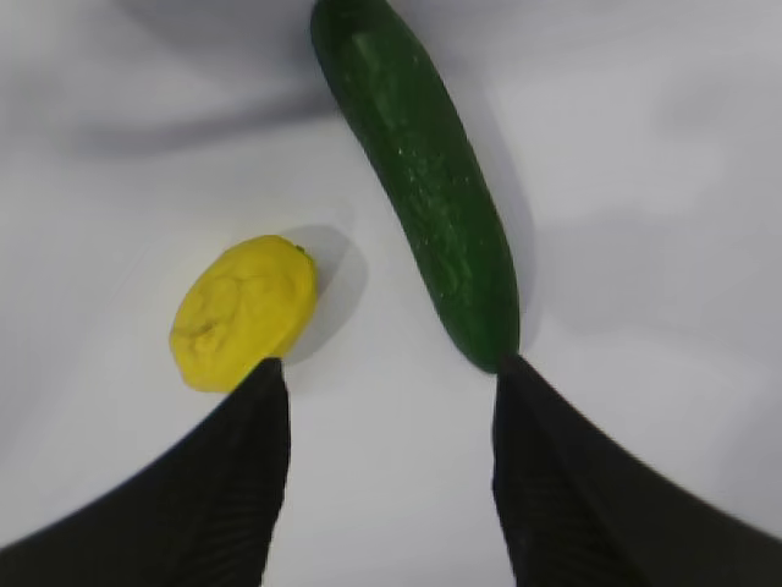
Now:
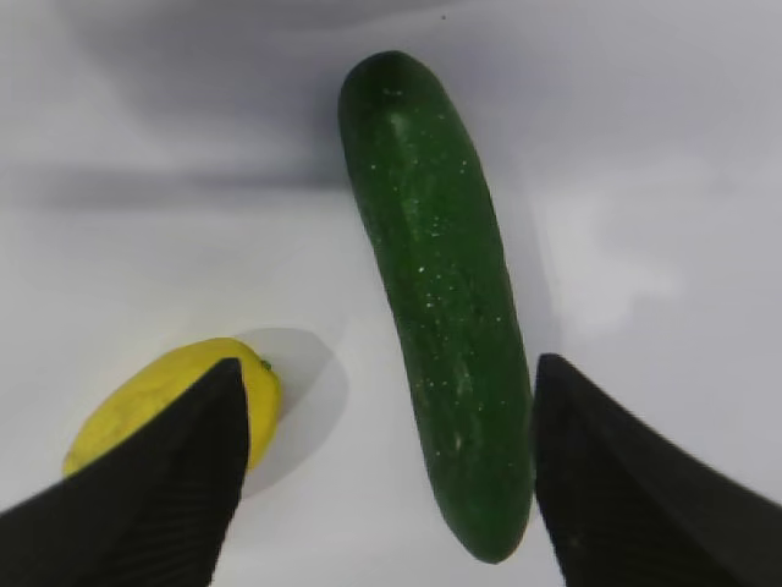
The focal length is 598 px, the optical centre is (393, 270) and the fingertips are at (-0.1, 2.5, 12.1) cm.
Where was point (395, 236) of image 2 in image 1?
[376, 131]
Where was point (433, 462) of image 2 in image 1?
[439, 303]
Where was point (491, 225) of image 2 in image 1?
[448, 105]
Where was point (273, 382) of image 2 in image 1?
[308, 262]
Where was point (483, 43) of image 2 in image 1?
out of view
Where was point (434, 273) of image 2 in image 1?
[410, 152]
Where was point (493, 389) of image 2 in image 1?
[472, 233]
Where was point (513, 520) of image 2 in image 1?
[506, 331]
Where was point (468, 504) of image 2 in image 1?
[468, 324]
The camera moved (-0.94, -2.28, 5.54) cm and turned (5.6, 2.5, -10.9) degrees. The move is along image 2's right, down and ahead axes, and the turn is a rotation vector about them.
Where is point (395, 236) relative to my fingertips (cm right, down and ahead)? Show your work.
Same point in image 1: (376, 131)
Lens distortion: small
Without the rotation = (376, 131) rotated by (-5.6, -2.5, 10.9) degrees = (371, 188)
Shift in y = 188 - 236 = -48 px
Pixels from centre = 188 - 270 = -82 px
Depth = (focal length * move down - pixels from centre * move ahead) / shift = (598 * (-2.28) - (-82) * 5.54) / (-48) = (-1363.44 - (-454.28)) / (-48) = -909.16 / (-48) = 18.9 cm
Right of the camera = (x - centre x) * depth / focal length = (395 - 393) * 18.9 / 598 = 0.1 cm
Down from the camera = (y - centre y) * depth / focal length = (236 - 270) * 18.9 / 598 = -1.1 cm
From the fingertips = (right, down, depth) - fingertips = (0.1, -1.1, 18.9) - (-0.1, 2.5, 12.1) = (0.2, -3.6, 6.8) cm
Between the fingers? no
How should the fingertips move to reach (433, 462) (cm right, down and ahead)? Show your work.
Same point in image 1: (439, 303)
Lens distortion: small
Without the rotation = (439, 303) rotated by (-5.6, -2.5, 10.9) degrees = (401, 367)
Shift in y = 367 - 462 = -95 px
Pixels from centre = 367 - 270 = 97 px
Depth = (focal length * move down - pixels from centre * move ahead) / shift = (598 * (-2.28) - 97 * 5.54) / (-95) = (-1363.44 - 537.38) / (-95) = -1900.82 / (-95) = 20.0 cm
Right of the camera = (x - centre x) * depth / focal length = (433 - 393) * 20.0 / 598 = 1.3 cm
Down from the camera = (y - centre y) * depth / focal length = (462 - 270) * 20.0 / 598 = 6.4 cm
From the fingertips = (right, down, depth) - fingertips = (1.3, 6.4, 20.0) - (-0.1, 2.5, 12.1) = (1.4, 3.9, 7.9) cm
Between the fingers? no
